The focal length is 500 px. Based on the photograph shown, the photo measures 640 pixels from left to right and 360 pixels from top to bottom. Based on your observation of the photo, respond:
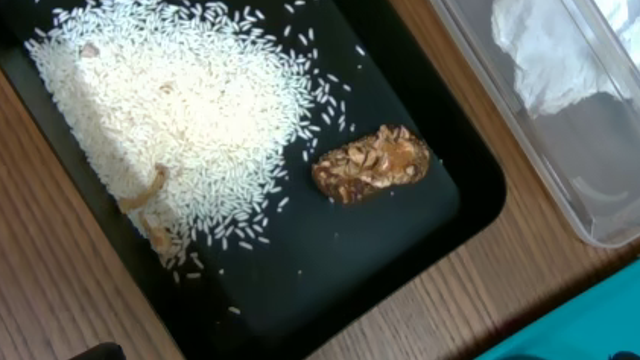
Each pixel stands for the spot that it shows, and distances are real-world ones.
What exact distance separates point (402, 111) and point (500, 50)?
0.077 meters

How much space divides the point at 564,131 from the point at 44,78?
295 millimetres

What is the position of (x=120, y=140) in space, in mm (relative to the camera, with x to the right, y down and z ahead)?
(-105, -21, 275)

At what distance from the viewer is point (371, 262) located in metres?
0.280

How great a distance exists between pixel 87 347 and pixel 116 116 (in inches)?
4.73

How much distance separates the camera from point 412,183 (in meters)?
0.293

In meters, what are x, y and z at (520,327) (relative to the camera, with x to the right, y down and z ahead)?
(0.120, 0.088, 0.282)

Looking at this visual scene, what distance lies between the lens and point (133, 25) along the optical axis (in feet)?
0.953

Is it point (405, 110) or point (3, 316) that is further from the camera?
point (405, 110)

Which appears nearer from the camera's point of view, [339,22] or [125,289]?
[125,289]

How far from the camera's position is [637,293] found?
0.964 feet

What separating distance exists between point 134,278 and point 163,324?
0.091 feet

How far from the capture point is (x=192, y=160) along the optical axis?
0.910 feet

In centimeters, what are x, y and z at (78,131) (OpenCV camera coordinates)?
(-12.6, -2.5, 27.3)

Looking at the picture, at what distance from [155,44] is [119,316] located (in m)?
0.149

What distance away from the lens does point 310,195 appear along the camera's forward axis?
0.929 feet

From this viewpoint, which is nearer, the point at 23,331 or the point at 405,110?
the point at 23,331

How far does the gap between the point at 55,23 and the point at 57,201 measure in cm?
9.8

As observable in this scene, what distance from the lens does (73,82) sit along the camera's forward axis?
27.9 cm

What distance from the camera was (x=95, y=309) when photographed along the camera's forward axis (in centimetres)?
26.0

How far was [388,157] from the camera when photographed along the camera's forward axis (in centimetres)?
27.4
